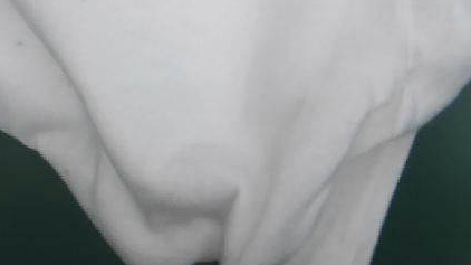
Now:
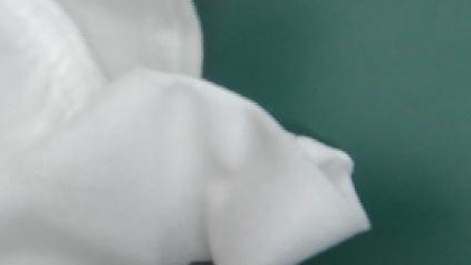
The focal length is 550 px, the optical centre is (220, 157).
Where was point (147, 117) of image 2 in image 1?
out of view
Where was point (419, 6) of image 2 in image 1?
out of view
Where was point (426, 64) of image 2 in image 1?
out of view
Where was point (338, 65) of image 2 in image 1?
out of view
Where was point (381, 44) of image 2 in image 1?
out of view
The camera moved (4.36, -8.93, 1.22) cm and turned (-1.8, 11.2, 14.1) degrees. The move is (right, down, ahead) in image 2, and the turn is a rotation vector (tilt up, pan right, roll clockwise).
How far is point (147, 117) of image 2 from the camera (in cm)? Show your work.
In image 1: out of view, so can't triangulate
Estimated depth ≈ 13.0 cm
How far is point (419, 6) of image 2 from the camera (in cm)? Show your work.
In image 1: out of view, so can't triangulate
Estimated depth ≈ 12.5 cm
